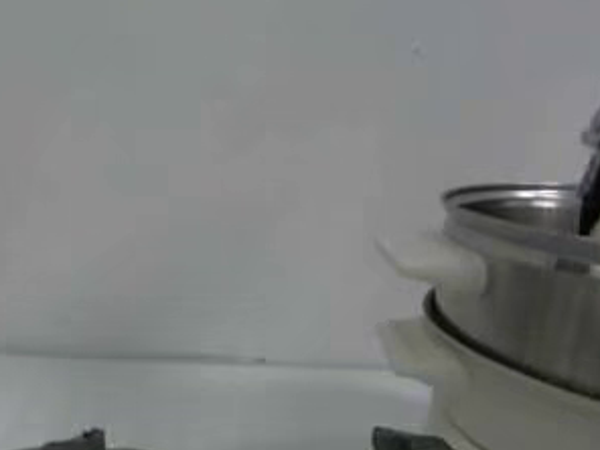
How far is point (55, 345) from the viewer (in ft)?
2.264

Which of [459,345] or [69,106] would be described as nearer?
[459,345]

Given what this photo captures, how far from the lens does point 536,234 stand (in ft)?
1.099

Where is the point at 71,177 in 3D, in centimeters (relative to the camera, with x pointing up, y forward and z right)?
(4.9, 65.9, -23.3)

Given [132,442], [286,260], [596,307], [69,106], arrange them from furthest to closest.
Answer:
[286,260] > [69,106] > [132,442] > [596,307]

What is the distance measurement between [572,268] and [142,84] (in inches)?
18.07

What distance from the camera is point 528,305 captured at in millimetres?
340

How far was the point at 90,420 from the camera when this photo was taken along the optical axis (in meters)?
0.552

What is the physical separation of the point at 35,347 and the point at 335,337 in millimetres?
327

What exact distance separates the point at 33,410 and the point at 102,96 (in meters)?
0.308

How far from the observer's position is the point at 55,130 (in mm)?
648

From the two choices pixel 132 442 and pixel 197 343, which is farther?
pixel 197 343

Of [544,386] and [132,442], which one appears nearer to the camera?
[544,386]

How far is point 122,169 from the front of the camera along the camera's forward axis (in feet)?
2.177

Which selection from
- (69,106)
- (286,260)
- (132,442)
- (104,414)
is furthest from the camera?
(286,260)

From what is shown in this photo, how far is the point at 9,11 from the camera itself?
0.623m

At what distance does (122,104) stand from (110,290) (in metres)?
0.193

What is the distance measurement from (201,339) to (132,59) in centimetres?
29.6

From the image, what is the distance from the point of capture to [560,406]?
1.080ft

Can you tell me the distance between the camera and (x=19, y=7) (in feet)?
2.046

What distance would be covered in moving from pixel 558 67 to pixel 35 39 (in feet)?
1.661

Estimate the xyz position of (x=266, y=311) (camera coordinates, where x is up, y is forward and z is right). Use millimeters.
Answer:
(-92, 709, -38)

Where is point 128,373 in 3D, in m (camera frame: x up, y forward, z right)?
(-0.152, 0.655, -0.176)
